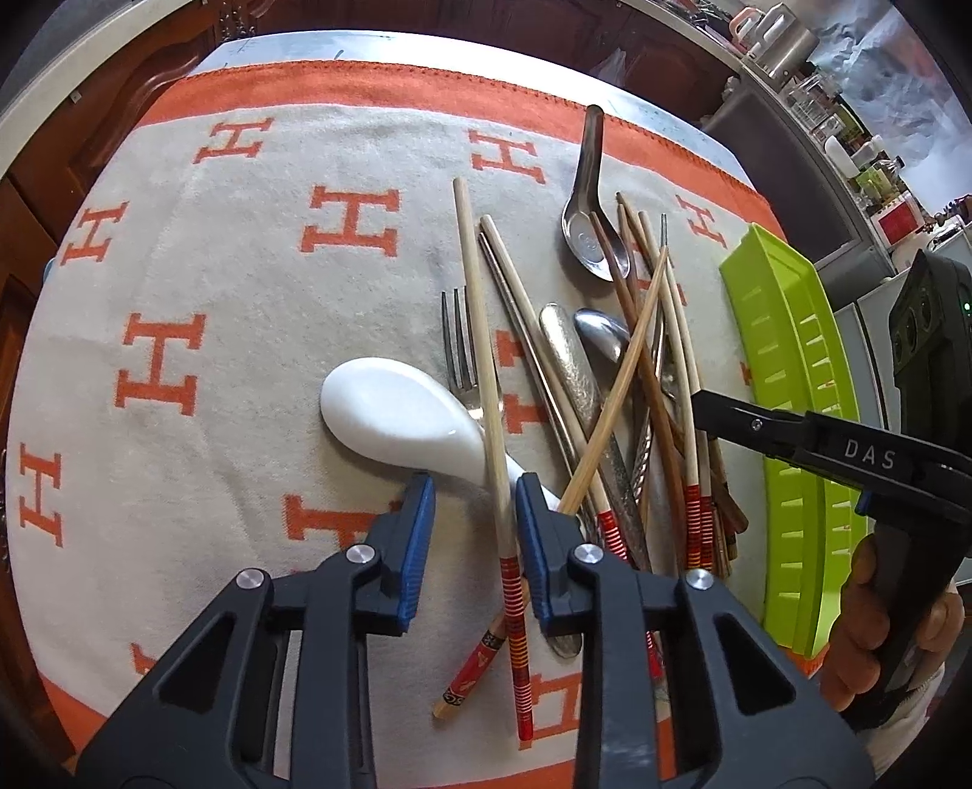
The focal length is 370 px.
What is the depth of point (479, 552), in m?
0.13
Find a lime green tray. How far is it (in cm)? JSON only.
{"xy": [788, 327], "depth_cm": 17.2}
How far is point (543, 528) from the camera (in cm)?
8.8
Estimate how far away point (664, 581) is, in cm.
7.1
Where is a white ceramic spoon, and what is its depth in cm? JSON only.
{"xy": [389, 412], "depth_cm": 12.2}
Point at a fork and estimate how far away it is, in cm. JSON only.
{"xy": [463, 385], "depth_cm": 14.7}
